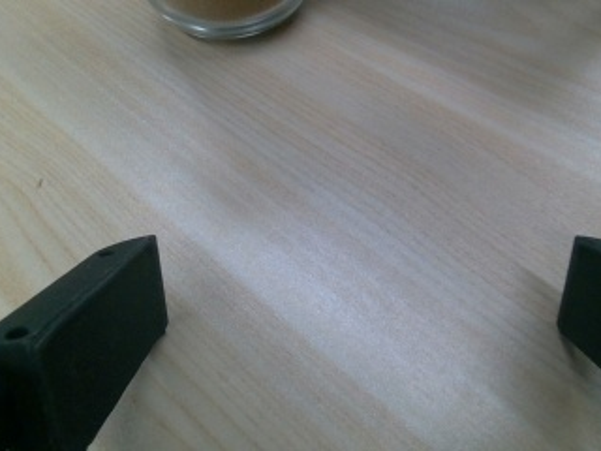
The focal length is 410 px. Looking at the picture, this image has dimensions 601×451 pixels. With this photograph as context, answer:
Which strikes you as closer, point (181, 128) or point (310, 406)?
point (310, 406)

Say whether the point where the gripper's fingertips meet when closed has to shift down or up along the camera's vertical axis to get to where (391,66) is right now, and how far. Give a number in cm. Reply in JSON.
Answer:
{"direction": "up", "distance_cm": 5.3}

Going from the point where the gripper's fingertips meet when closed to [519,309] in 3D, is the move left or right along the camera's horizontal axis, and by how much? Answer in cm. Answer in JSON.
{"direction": "right", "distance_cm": 3.1}

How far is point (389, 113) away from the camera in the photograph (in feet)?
0.36

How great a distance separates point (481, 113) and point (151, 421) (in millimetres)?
107

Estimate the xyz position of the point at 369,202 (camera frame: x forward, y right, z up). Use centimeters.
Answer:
(9.7, 1.7, 0.6)

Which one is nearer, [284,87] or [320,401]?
[320,401]

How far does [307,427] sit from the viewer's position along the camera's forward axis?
76mm

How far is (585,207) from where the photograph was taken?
9.4 centimetres

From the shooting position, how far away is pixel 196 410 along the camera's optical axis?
0.08 m

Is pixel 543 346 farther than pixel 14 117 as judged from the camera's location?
No

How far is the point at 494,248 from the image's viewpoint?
0.296 ft

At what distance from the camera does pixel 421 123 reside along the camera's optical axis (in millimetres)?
108

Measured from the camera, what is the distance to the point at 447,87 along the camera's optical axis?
0.11 metres

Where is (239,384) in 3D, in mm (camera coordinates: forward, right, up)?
(80, -12, -31)

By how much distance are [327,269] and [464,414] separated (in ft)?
0.13

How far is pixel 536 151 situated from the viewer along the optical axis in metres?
0.10

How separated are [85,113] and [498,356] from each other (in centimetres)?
11.8

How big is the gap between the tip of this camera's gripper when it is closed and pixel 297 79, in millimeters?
51

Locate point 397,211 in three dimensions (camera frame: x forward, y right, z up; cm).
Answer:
(9.6, 2.3, 0.3)

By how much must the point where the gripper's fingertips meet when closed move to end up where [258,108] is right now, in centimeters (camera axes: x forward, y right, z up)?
(0.0, -2.7, 3.8)

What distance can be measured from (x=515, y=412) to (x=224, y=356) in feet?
0.19

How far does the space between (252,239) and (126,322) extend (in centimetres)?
3.5

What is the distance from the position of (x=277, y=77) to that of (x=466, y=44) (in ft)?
0.19

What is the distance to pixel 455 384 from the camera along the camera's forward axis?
7.8 centimetres
